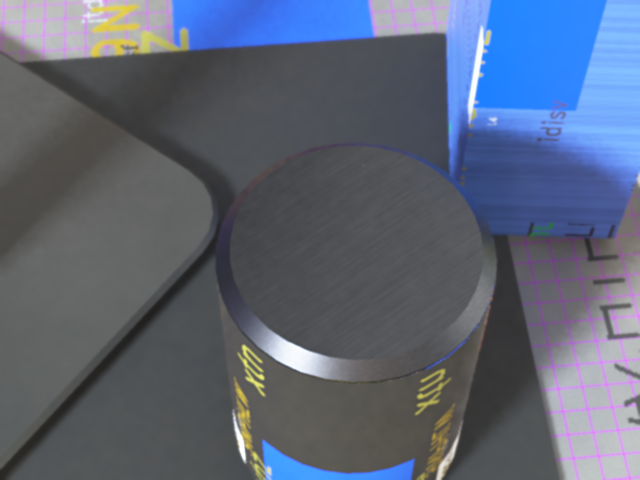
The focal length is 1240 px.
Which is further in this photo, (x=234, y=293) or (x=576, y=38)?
(x=576, y=38)

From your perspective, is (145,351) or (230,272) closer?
(230,272)

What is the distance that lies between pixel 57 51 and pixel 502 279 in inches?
8.07

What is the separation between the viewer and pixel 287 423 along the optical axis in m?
0.338

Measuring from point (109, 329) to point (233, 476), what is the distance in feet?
0.218

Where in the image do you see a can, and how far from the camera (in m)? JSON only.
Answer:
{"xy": [352, 314], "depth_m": 0.312}

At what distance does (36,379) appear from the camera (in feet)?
1.353

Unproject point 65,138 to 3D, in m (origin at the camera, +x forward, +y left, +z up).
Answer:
(0.467, 0.096, 0.038)

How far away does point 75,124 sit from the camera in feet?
1.544

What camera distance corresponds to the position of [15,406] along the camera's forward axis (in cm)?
40.7

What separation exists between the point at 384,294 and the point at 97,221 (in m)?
0.165

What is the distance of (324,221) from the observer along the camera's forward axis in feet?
1.072

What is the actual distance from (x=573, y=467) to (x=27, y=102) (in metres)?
0.244

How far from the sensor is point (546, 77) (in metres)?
0.380

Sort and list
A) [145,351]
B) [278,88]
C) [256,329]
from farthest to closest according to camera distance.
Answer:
[278,88] > [145,351] > [256,329]

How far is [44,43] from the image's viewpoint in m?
0.509

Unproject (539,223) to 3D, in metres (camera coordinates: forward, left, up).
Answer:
(0.448, -0.079, 0.006)

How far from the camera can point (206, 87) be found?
49.4cm
